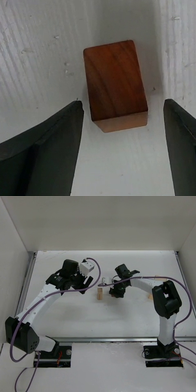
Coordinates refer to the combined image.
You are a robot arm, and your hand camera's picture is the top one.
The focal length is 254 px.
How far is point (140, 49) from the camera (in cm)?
14.8
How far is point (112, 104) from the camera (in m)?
0.132
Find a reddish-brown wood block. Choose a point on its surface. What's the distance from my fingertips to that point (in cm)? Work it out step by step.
Where the fingertips would meet: at (122, 105), depth ≈ 14.9 cm
Reddish-brown wood block: at (113, 84), depth ≈ 13.5 cm
Forward = object depth - fingertip depth = 13.5 - 14.9 = -1.4 cm
Right of the fingertips ≈ -0.5 cm
Down from the fingertips ≈ -1.3 cm
Straight-line distance = √(forward² + right² + down²) = √((-1.4)² + (-0.5)² + (-1.3)²) = 2.0 cm
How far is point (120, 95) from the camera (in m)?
0.133
